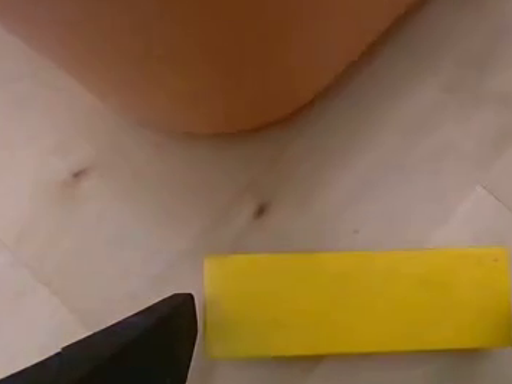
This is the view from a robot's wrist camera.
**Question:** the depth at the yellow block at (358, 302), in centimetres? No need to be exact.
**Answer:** about 11 centimetres

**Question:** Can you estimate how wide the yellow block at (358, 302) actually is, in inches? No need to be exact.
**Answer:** about 1 inch

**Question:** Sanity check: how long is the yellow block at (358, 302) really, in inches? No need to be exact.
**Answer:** about 3 inches

